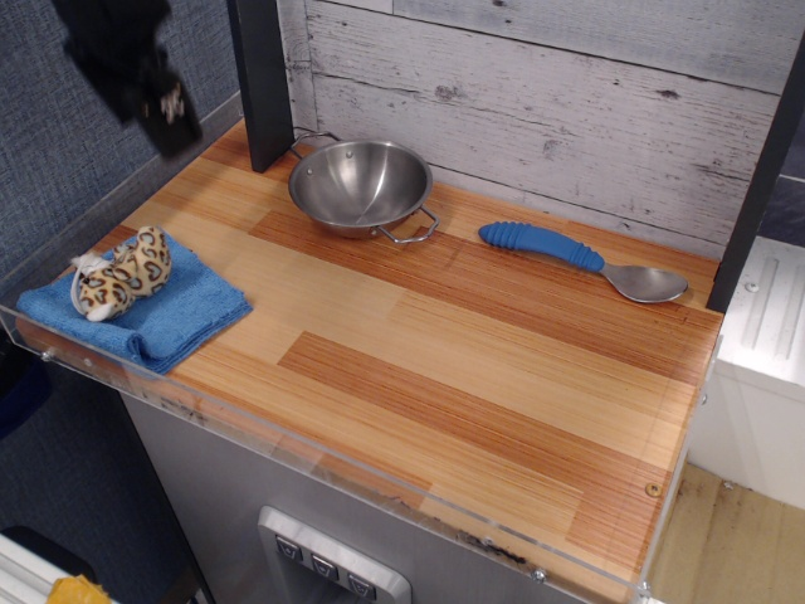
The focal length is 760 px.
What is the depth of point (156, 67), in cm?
36.7
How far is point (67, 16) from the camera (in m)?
0.372
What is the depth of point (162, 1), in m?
0.390
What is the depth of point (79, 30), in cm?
37.2
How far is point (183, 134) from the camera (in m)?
0.419
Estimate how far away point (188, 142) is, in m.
0.424
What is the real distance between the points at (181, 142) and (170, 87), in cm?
3.9
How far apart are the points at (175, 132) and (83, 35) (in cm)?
6.5
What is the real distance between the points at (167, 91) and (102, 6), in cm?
4.8
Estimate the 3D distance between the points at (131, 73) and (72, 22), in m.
0.039
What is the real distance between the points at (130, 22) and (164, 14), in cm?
1.8
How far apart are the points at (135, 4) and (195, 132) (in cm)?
7.1
